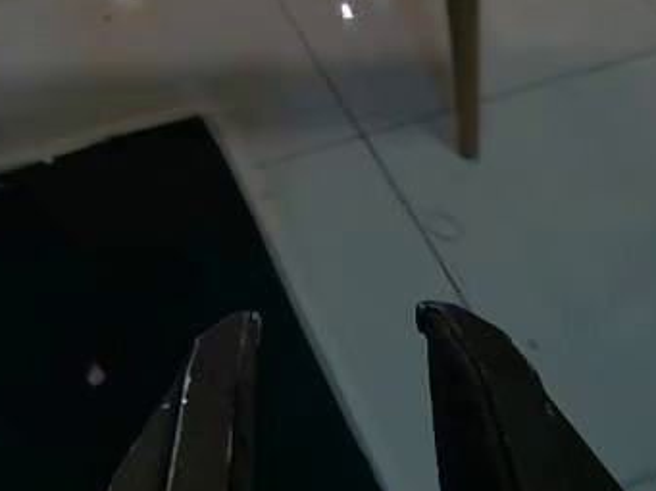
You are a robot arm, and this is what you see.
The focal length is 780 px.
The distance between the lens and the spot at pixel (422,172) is 41.5 in.
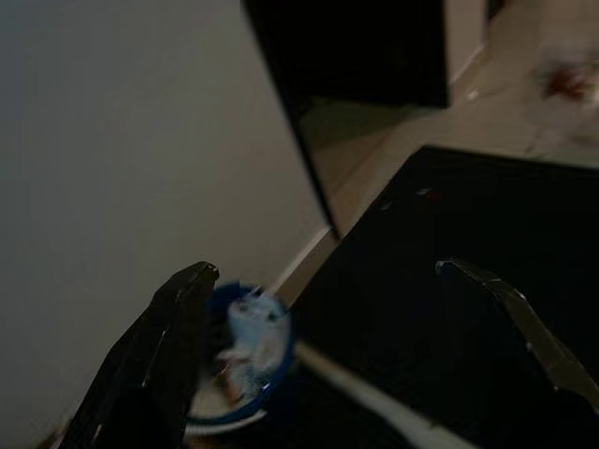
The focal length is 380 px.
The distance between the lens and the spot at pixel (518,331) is 3.0 in.
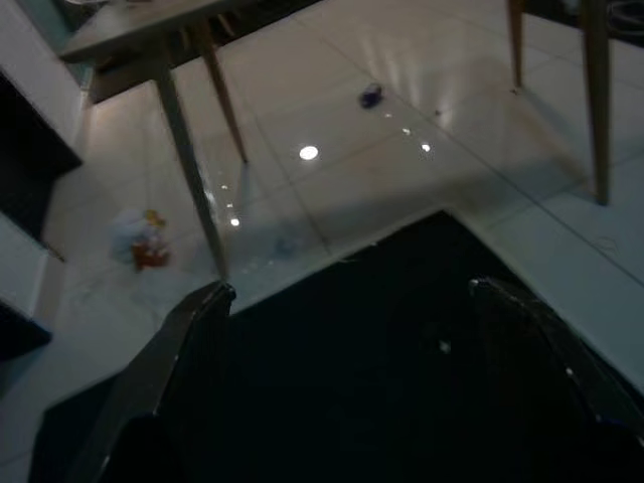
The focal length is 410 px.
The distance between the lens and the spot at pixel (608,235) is 38.1 in.
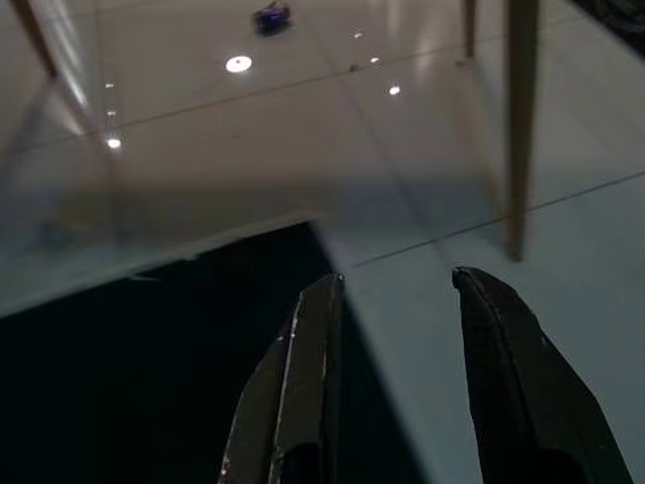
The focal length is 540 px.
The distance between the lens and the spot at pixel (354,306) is 35.7 in.
